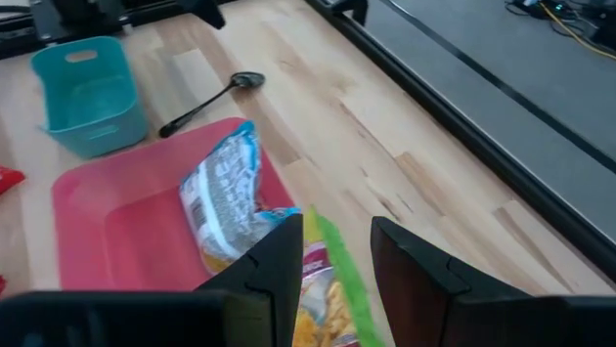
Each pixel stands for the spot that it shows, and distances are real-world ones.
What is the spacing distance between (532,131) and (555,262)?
1.644 meters

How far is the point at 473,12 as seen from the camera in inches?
91.03

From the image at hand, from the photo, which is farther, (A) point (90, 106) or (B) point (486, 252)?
(A) point (90, 106)

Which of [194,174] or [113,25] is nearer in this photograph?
[194,174]

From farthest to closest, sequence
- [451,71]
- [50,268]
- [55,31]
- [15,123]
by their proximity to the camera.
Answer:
[451,71]
[55,31]
[15,123]
[50,268]

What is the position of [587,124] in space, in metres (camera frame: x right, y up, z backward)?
(1.508, 0.264, -1.704)

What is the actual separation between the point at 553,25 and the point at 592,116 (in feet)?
3.018

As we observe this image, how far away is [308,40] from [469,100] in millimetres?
1550

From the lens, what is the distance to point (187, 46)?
506mm

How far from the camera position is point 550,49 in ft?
6.851

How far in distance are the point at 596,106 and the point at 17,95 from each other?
246.6 centimetres

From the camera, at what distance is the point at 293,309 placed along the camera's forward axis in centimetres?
8.6

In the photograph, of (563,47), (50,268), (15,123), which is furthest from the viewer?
(563,47)

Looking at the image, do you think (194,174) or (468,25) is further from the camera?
(468,25)

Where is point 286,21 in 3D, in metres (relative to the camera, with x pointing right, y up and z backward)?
(-0.039, 0.266, -0.557)

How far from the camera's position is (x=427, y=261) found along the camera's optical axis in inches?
2.78

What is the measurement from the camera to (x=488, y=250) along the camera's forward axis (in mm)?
335

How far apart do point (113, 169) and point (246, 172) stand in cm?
13.9

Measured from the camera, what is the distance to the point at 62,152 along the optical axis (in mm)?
379

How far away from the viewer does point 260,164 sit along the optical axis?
29.1 centimetres

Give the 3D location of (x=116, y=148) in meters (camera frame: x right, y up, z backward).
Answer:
(-0.227, 0.030, -0.377)

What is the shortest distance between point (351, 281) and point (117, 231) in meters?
0.255

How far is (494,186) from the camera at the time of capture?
1.251 ft
